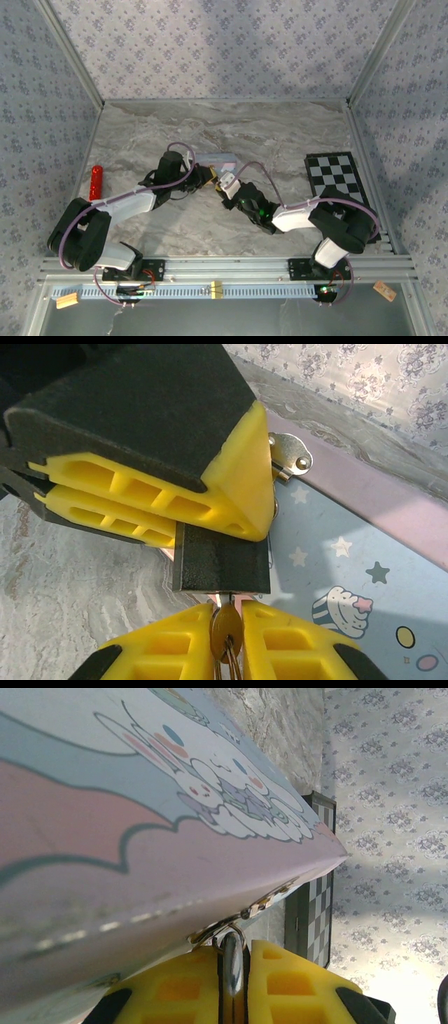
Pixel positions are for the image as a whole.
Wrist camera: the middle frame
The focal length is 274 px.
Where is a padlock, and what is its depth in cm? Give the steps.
Pixel: (220, 557)
Opposite edges: (173, 557), (269, 562)
Span in the image = √((269 - 173)² + (562 - 557)²) = 96 px
Real span ≈ 3.2 cm
Depth = focal length · real span / span in the image = 274 · 3.2 / 96 = 9.1 cm
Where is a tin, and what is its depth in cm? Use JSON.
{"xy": [350, 555], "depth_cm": 9.9}
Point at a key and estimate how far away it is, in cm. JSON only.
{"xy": [225, 632], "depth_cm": 7.9}
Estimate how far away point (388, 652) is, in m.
0.091
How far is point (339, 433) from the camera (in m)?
0.420
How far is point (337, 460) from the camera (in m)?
0.100
